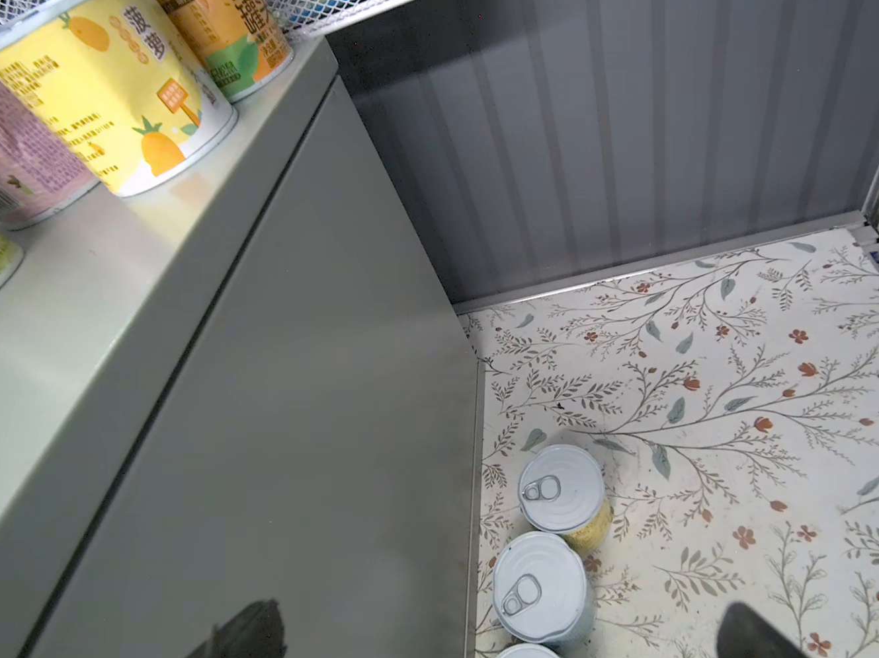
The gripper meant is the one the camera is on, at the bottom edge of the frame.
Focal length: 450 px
**Question:** which way to nudge the arm for the yellow can near (96,61), left or right
Answer in a sentence.
**Answer:** The lateral correction needed for the yellow can near (96,61) is to the left.

**Question:** image from the wrist: is it up or down to get on the yellow can near (96,61)
Answer in a sentence.
**Answer:** To point straight at the yellow can near (96,61), the robot's hand shifts in its camera picture up.

**Question:** how far forward must the claw go to be level with the yellow can near (96,61)
Answer in a sentence.
**Answer:** Looking down the gripper's axis, the fingertips are behind the yellow can near (96,61) by 15.8 centimetres.

